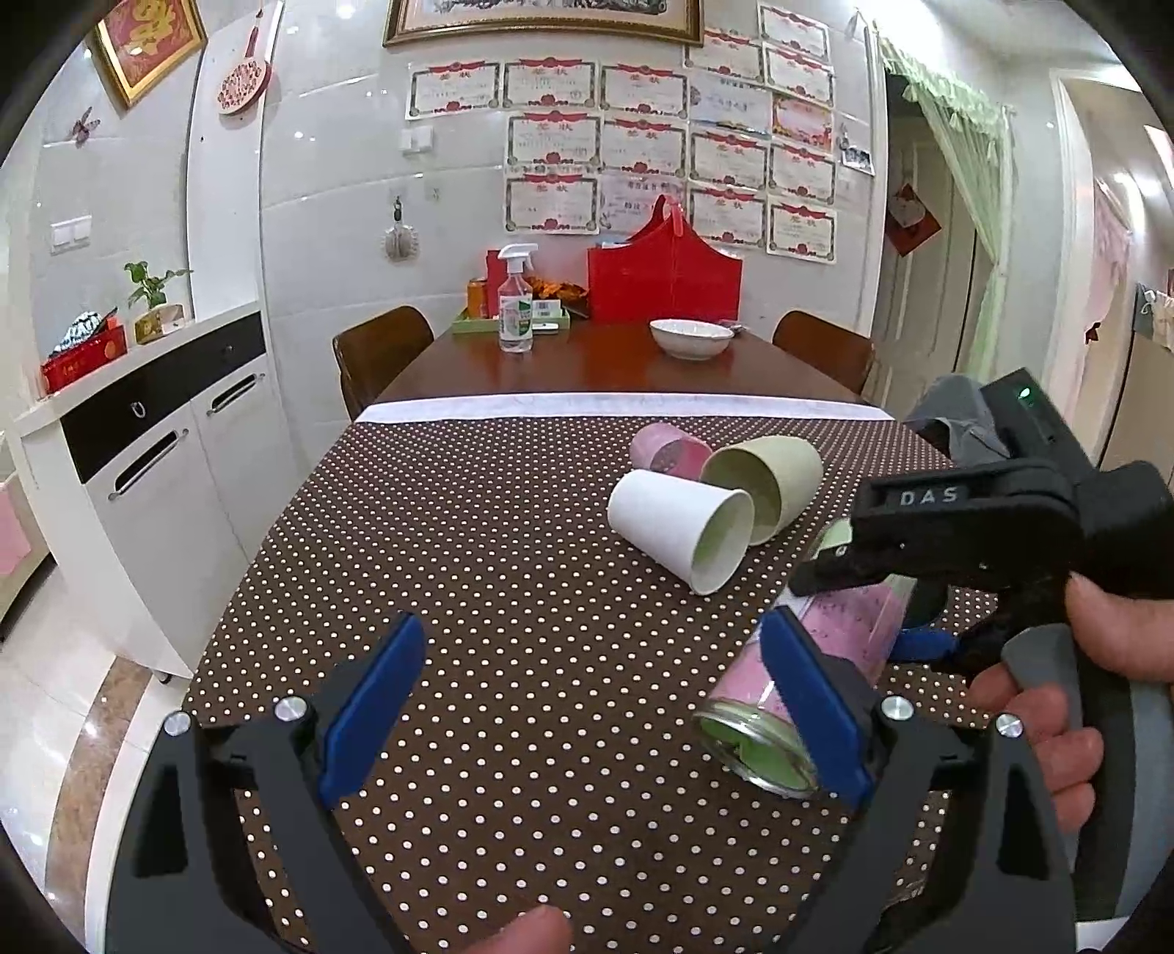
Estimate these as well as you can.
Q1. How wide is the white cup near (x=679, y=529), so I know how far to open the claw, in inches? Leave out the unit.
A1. 2.4

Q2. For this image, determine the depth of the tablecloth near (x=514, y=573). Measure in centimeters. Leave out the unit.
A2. 31.4

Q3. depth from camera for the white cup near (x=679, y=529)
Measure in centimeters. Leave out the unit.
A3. 27.8

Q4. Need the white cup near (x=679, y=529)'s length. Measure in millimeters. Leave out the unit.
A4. 105

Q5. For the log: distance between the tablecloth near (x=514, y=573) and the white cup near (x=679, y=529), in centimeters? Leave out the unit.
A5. 12.0

